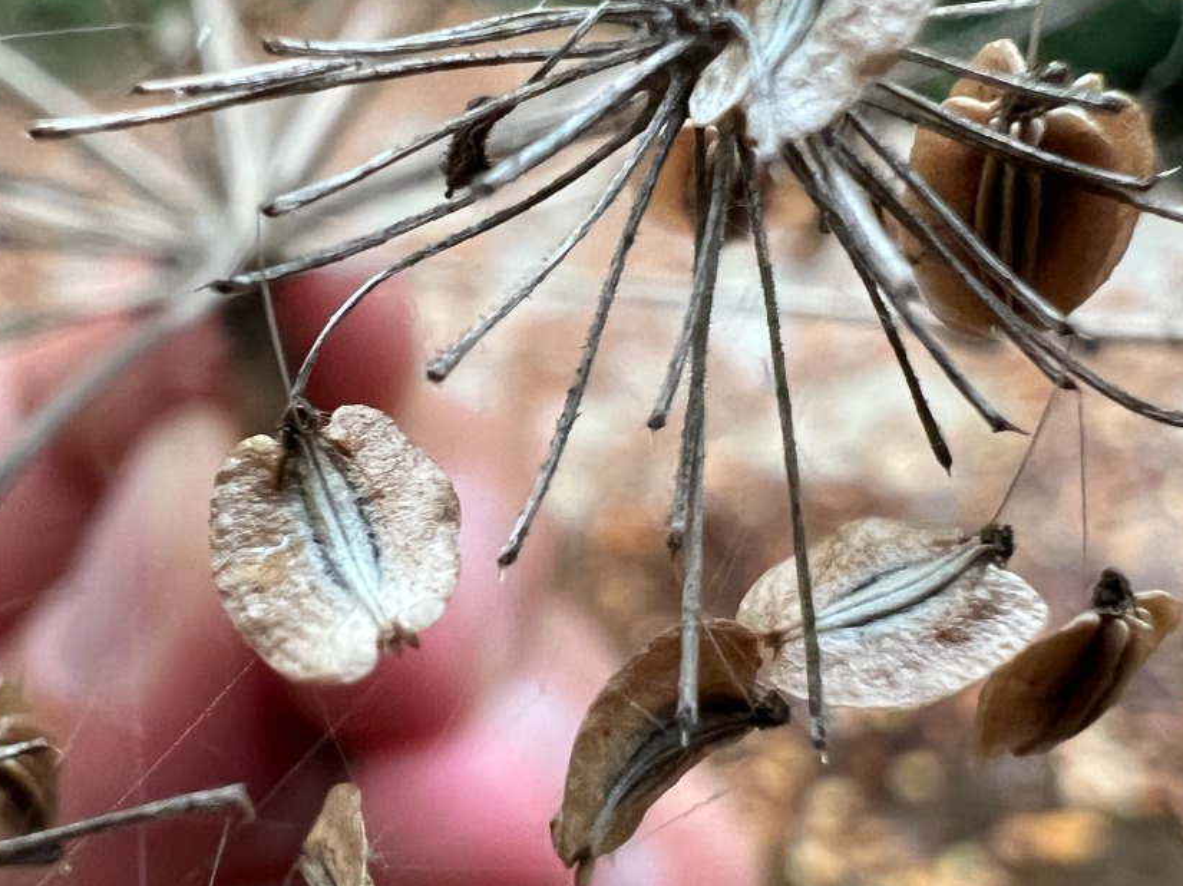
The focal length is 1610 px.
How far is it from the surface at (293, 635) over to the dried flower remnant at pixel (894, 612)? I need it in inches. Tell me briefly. About 0.9 inches.
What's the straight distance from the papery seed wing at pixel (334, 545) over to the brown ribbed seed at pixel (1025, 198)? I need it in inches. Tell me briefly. About 1.1 inches.
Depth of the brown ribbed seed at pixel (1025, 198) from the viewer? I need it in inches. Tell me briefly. Close to 2.2 inches.
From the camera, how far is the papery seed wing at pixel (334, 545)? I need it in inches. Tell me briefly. Maybe 2.1 inches.
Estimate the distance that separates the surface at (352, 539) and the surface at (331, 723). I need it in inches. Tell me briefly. About 0.7 inches, straight-line.
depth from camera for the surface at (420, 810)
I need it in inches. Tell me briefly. Its depth is about 2.7 inches.
